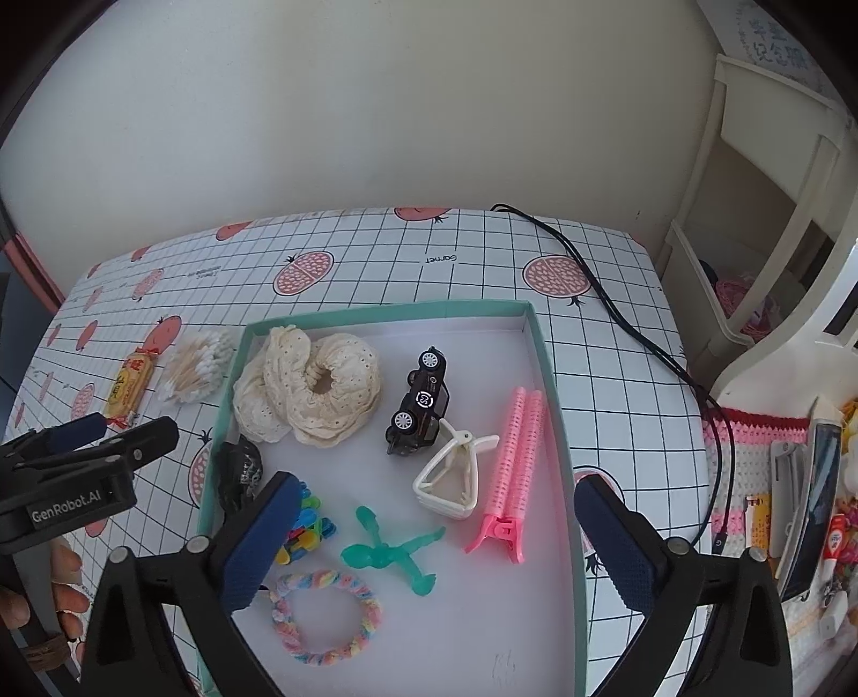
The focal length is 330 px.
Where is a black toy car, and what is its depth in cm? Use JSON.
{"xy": [412, 429], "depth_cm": 18.1}
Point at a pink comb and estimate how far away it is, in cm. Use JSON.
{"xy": [504, 511], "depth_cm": 16.4}
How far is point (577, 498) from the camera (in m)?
0.10
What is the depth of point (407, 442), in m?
0.18
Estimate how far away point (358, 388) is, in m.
0.21
